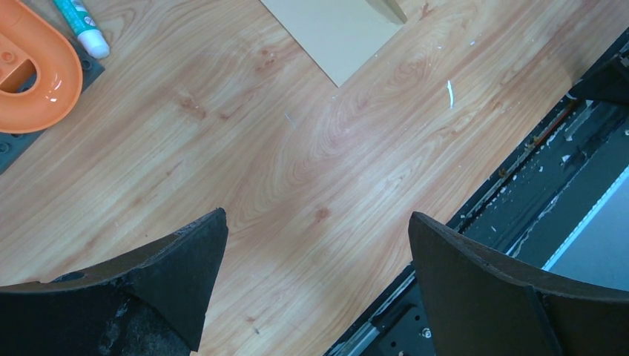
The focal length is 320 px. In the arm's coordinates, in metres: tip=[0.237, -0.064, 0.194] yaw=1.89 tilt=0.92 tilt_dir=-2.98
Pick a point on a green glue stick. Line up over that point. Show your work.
Green glue stick: pixel (95, 37)
Where the gripper would land: (280, 198)
Offset right in the image ≈ -0.164 m
Offset up in the image ≈ 0.139 m
Image right, in the arm's axes = (cos(yaw), sin(yaw)) = (cos(1.89), sin(1.89)) = (-0.314, 0.949)
Image up, in the arm's axes = (-sin(yaw), cos(yaw)) = (-0.949, -0.314)
Move = offset right × image right + offset up × image up = -0.164 × (-0.314, 0.949) + 0.139 × (-0.949, -0.314) = (-0.080, -0.199) m
New position = tip + move = (0.237, -0.064) + (-0.080, -0.199) = (0.157, -0.263) m
Length of the move = √((-0.080)² + (-0.199)²) = 0.214 m
Lined up before moving (within 0.02 m)? 0.214 ≥ 0.02, so no
